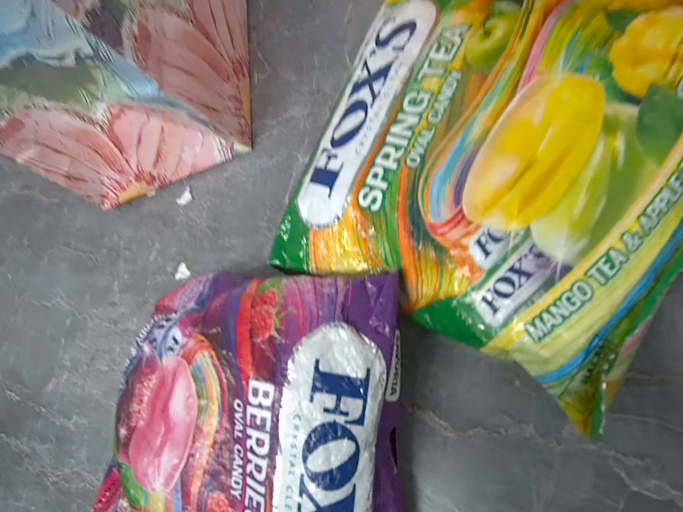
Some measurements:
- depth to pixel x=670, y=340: 14.3 cm
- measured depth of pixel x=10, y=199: 35.9 cm
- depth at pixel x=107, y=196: 28.4 cm
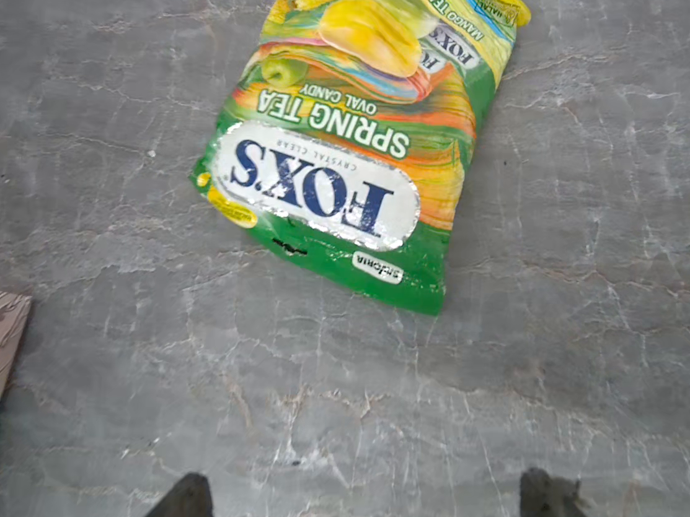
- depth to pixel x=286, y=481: 18.6 cm
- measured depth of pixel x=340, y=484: 18.2 cm
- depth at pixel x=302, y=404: 19.3 cm
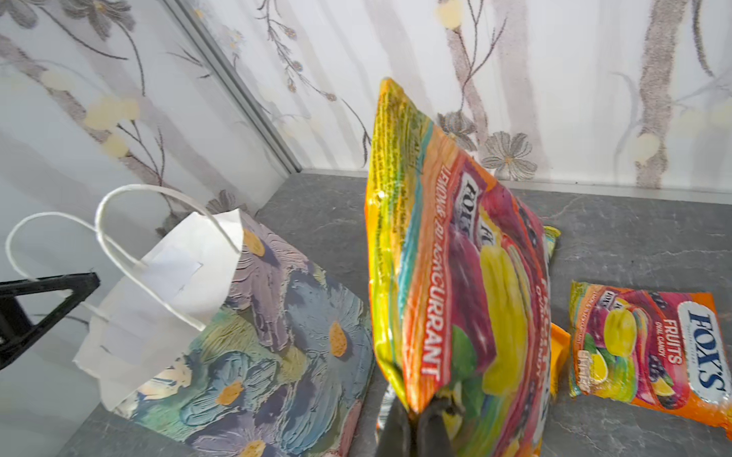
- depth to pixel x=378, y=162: 10.4 cm
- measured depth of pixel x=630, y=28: 36.8 cm
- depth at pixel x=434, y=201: 10.5 cm
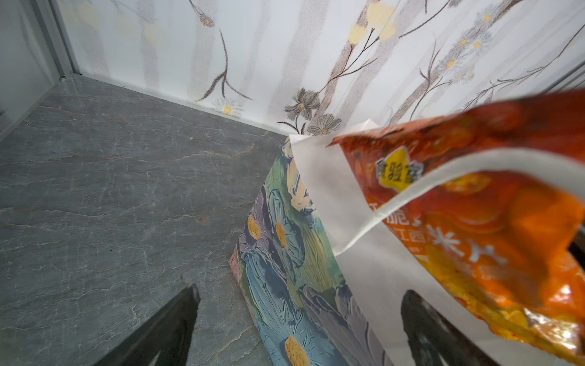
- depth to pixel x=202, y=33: 41.7 cm
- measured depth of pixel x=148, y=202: 32.8 cm
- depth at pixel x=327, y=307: 14.5 cm
